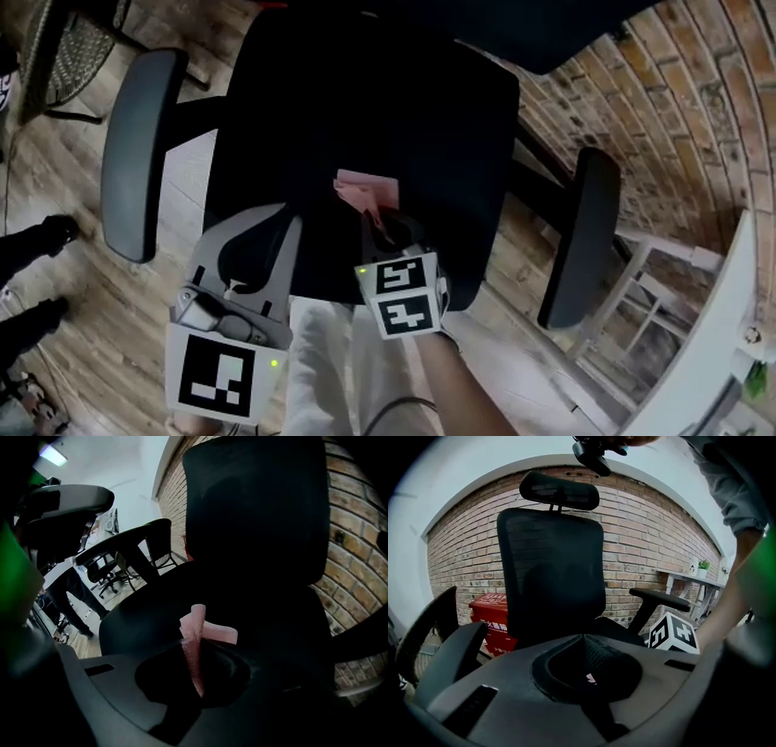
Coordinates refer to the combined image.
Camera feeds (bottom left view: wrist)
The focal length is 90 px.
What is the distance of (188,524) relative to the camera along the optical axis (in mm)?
299

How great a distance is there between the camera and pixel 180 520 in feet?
3.406

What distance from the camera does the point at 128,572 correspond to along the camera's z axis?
0.595 meters

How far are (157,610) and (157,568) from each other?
1.826 ft

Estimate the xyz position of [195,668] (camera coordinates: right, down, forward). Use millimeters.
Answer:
(0, 95, 94)

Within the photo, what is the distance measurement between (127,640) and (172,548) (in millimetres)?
2256

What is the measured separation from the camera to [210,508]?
23.8 centimetres

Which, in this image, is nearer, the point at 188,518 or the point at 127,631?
the point at 127,631

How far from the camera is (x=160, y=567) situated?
705mm

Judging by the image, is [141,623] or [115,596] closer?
[141,623]

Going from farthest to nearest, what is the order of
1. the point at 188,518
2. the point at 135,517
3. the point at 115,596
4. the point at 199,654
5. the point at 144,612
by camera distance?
1. the point at 135,517
2. the point at 115,596
3. the point at 188,518
4. the point at 144,612
5. the point at 199,654

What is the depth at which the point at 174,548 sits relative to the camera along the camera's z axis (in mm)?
1922

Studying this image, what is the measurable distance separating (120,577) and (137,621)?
2.022 metres

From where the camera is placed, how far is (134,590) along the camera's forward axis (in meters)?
0.835

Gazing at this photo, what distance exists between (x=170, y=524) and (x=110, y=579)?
5.698 feet

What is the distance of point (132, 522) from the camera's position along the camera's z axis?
1541 mm

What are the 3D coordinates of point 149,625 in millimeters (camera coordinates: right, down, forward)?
(-100, 73, 181)

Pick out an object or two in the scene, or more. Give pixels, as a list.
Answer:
- dark seat [243, 600]
- cloth [209, 631]
